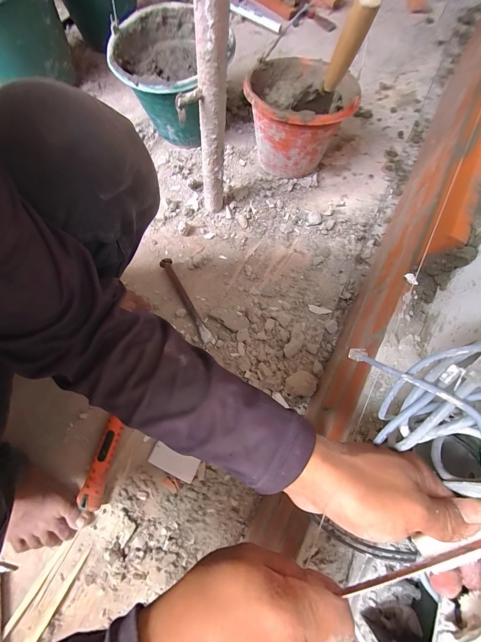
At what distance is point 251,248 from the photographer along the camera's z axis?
1.946 ft

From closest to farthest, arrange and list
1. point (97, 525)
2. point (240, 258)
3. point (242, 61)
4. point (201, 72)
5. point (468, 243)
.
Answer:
point (468, 243) < point (201, 72) < point (97, 525) < point (240, 258) < point (242, 61)

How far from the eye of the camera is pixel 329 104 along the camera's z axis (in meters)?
0.489

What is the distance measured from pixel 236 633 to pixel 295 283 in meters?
0.509

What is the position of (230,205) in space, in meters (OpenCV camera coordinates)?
(-0.025, -0.283, 0.621)

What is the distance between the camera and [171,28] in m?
0.620

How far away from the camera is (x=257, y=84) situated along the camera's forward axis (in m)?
0.587

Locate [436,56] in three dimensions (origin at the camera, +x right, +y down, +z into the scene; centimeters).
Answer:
(66.7, -90.2, 86.1)

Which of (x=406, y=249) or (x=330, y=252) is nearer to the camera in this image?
(x=406, y=249)

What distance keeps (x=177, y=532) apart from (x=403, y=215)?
746 mm

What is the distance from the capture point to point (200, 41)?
32.6 cm

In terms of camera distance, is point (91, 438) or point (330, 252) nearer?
point (91, 438)

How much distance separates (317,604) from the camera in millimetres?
155

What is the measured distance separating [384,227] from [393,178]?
0.154 meters

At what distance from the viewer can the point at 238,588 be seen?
16.0 cm

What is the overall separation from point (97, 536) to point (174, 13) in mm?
1106

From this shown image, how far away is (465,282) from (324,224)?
0.375m

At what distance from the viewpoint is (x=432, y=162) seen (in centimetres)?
54.9

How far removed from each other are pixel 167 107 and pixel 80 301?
59.2 cm

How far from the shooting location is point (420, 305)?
13.20 inches

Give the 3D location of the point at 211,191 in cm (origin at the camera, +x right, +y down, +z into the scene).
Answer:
(-6.5, -28.8, 56.3)

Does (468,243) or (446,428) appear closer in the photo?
(446,428)

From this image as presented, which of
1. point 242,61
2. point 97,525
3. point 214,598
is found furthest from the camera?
point 242,61
